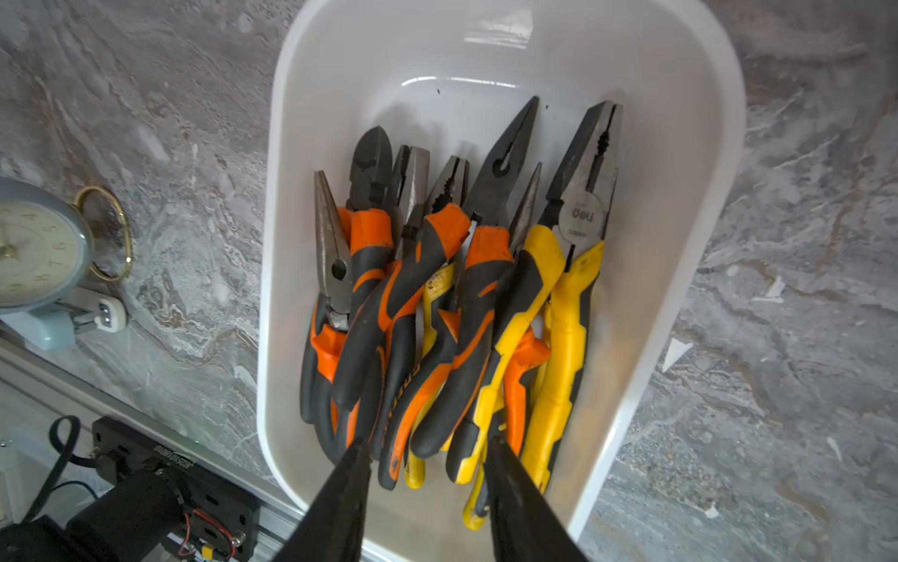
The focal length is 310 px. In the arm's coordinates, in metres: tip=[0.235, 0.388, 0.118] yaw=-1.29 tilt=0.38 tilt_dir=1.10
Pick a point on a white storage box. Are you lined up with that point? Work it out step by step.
White storage box: pixel (428, 69)
Where the gripper would land: (462, 383)
Offset right in the image ≈ -0.033 m
Offset up in the image ≈ 0.137 m
Image right, in the arm's axes = (cos(yaw), sin(yaw)) = (cos(-1.29), sin(-1.29)) = (0.277, -0.961)
Image up, in the arm's axes = (-sin(yaw), cos(yaw)) = (0.961, 0.277)
Move = offset right × image right + offset up × image up = -0.033 × (0.277, -0.961) + 0.137 × (0.961, 0.277) = (0.123, 0.070) m
Goal = tip + move = (0.235, 0.388) + (0.123, 0.070) = (0.358, 0.458) m
Length of the move = √(0.123² + 0.070²) = 0.142 m
Lined up (within 0.02 m)? 0.142 ≥ 0.02, so no
